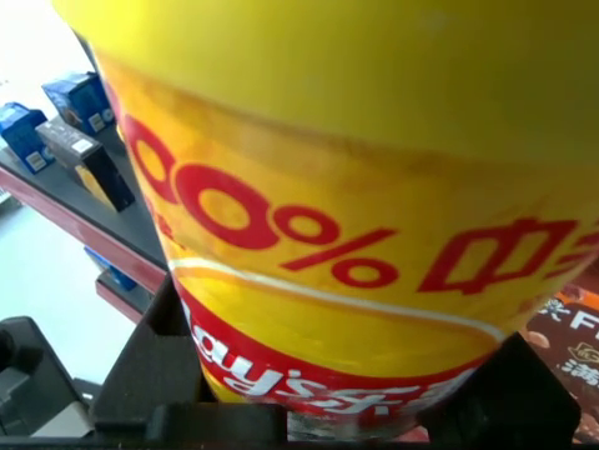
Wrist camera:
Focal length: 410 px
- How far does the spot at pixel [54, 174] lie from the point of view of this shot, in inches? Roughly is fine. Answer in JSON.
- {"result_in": 29}
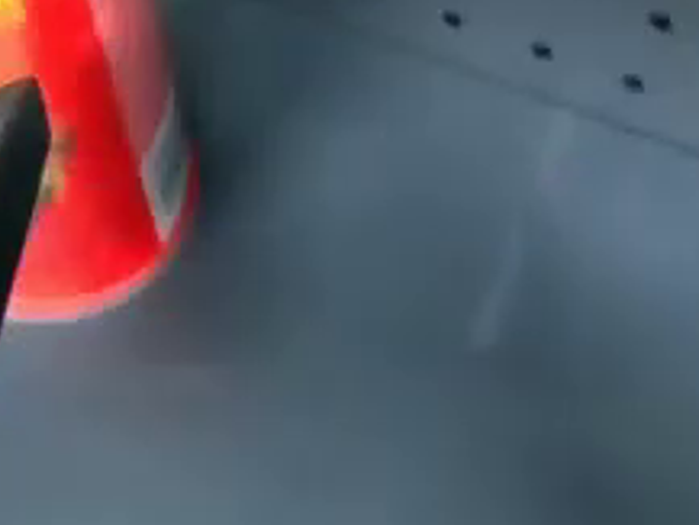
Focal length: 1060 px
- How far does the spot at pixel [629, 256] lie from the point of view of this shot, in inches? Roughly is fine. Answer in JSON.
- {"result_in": 11}
